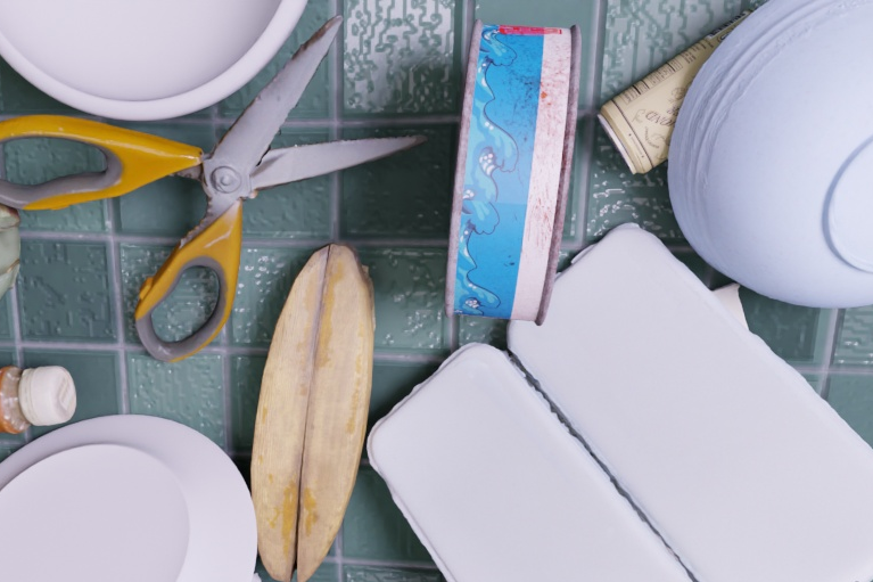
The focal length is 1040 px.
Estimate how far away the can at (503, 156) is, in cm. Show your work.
Endpoints: (529, 26), (498, 319)
Actual span ≈ 13.1 cm
Span in the image = √((529 − 498)² + (319 − 26)²) = 295 px
Depth = focal length × actual span ÷ span in the image = 1040 × 13.1 ÷ 295 = 46.2 cm
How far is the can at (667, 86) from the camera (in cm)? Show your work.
Endpoints: (597, 114), (747, 13)
Actual span ≈ 8.4 cm
Span in the image = √((747 − 597)² + (114 − 13)²) = 181 px
Depth = focal length × actual span ÷ span in the image = 1040 × 8.4 ÷ 181 = 48.3 cm
